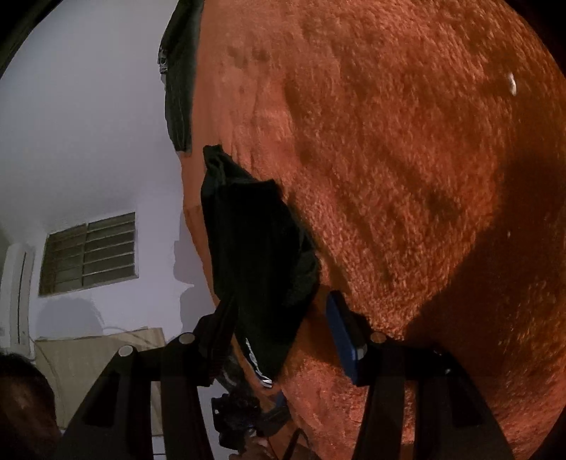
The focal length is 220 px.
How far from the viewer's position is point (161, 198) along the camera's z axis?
1373mm

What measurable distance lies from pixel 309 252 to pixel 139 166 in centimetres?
136.9

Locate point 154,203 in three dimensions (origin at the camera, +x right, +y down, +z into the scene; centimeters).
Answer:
(-94.0, -26.7, 137.7)

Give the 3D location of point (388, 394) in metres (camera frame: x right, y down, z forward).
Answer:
(0.032, 0.046, 0.048)

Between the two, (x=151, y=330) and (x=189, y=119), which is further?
(x=151, y=330)

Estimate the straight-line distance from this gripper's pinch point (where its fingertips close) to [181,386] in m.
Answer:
0.086

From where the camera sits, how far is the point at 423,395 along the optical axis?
0.048 m

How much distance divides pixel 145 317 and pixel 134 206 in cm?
80.3

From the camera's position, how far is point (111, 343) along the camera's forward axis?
32.82 inches

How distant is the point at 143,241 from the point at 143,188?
36.1 centimetres

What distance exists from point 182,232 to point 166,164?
1.532 ft

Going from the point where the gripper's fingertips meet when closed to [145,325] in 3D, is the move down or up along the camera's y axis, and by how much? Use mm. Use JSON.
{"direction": "down", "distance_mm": 444}

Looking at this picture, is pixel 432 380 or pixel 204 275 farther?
pixel 204 275

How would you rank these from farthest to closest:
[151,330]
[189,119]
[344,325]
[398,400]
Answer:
1. [151,330]
2. [189,119]
3. [344,325]
4. [398,400]

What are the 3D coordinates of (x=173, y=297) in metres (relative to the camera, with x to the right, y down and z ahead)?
(-0.637, 0.334, 1.122)

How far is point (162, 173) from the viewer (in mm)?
1204

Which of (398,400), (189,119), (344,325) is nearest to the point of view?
(398,400)

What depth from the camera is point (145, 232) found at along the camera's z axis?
4.191ft

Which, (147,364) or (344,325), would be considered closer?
(147,364)

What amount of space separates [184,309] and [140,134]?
1.020 metres

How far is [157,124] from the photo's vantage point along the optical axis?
2.995 feet

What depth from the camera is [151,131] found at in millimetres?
930

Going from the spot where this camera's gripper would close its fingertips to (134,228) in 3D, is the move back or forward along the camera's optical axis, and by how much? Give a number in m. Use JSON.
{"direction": "forward", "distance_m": 1.149}

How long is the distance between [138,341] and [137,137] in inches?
44.58

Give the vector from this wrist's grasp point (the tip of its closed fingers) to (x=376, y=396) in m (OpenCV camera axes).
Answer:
(0.027, 0.010, -0.081)

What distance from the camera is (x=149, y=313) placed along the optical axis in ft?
3.390

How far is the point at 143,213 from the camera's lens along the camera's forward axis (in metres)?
1.344
